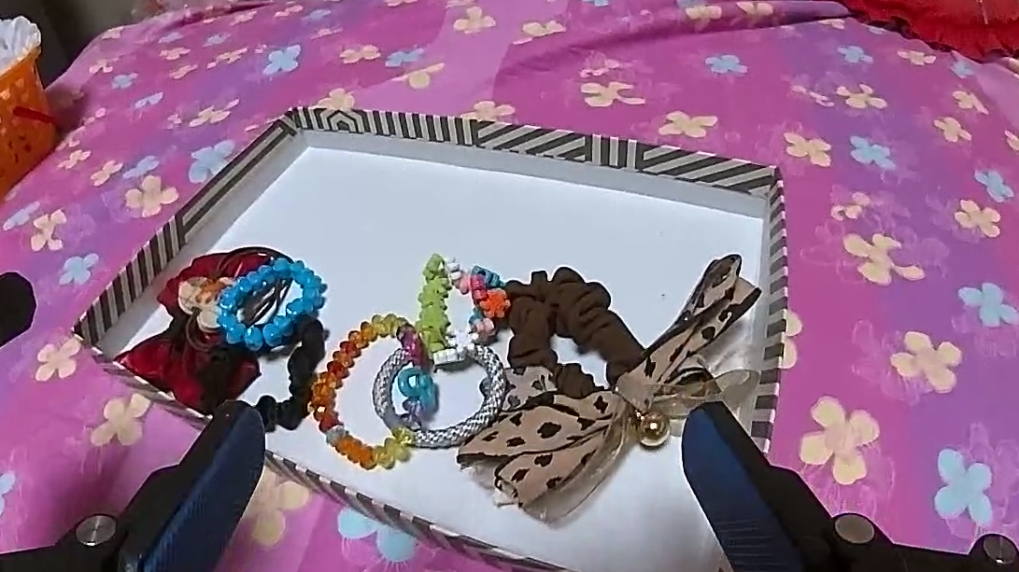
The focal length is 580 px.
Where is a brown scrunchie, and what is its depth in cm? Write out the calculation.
Position in the image: (560, 305)
Edges: (509, 365), (609, 303)
Span in the image = √((609 - 509)² + (365 - 303)²) = 118 px
Real span ≈ 5.1 cm
Distance = focal length × real span / span in the image = 580 × 5.1 / 118 = 25.1 cm
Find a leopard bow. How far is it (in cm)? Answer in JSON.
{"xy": [550, 453], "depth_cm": 19.7}
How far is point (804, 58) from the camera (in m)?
0.442
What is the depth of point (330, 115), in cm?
39.1
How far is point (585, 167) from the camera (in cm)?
33.1
